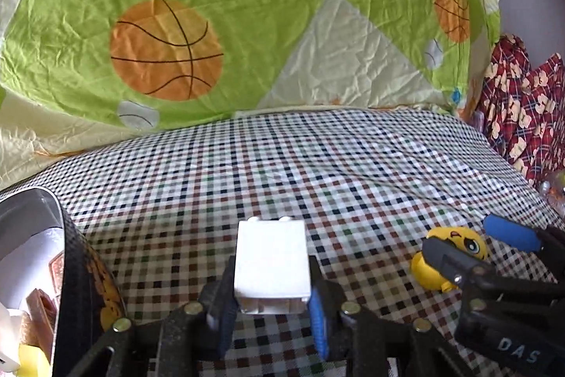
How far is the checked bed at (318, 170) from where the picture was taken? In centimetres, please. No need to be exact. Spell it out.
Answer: twenty-five centimetres
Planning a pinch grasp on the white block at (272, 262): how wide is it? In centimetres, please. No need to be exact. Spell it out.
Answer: three centimetres
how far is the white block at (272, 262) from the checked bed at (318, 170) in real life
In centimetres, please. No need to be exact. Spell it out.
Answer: seventeen centimetres
